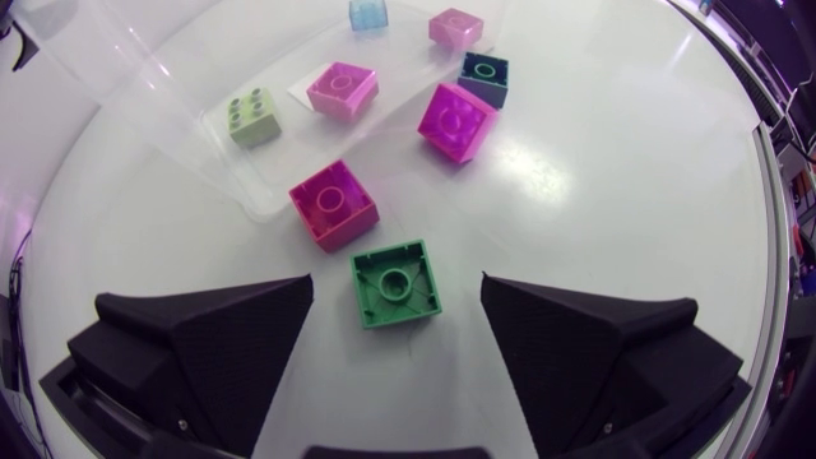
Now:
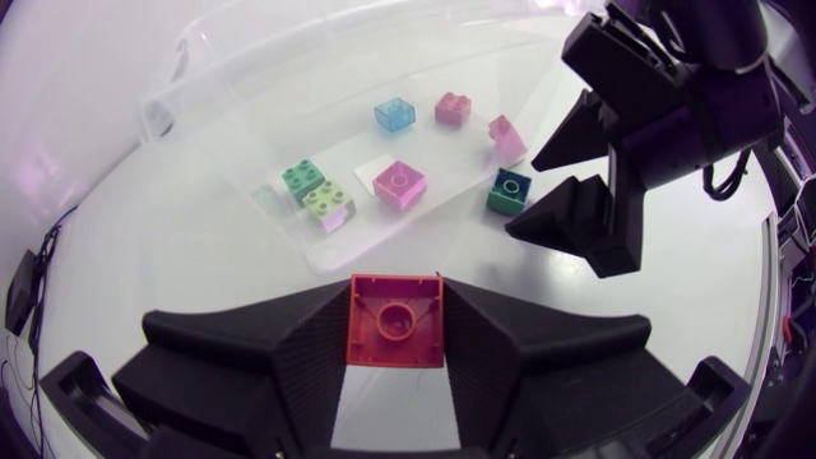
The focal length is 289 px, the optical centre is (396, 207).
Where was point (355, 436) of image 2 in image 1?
[341, 434]
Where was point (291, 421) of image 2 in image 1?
on the gripper
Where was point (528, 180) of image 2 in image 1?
[505, 62]
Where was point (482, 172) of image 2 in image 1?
[447, 64]
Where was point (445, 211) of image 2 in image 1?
[406, 111]
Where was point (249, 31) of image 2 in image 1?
out of view
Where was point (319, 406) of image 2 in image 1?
on the gripper
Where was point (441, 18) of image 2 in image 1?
out of view
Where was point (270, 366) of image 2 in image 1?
on the gripper
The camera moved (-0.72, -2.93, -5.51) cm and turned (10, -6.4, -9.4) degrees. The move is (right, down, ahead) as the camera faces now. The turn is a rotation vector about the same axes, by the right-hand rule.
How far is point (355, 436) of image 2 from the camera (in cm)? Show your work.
In image 1: (341, 434)
Lens distortion: too large to triangulate
Depth ≈ 14.2 cm
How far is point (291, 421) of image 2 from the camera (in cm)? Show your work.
In image 1: it moves with the camera, so can't triangulate
Depth ≈ 4.4 cm
